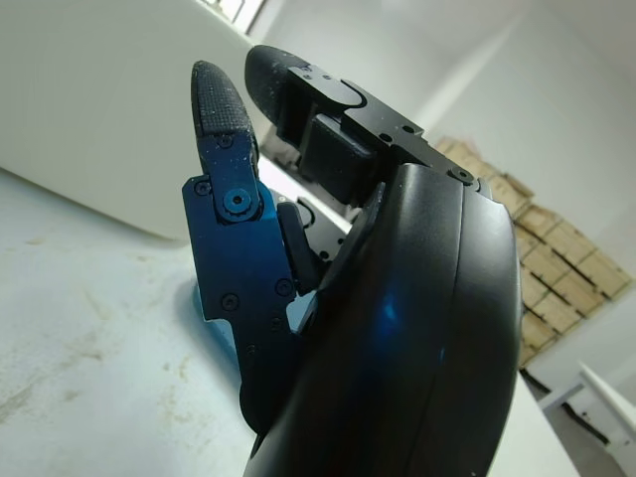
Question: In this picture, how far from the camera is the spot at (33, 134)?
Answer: 0.184 m

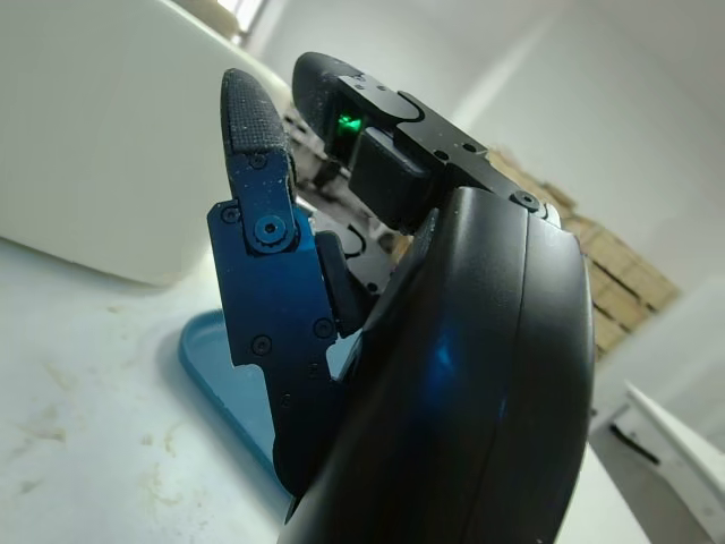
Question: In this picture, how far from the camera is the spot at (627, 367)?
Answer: 3.095 m

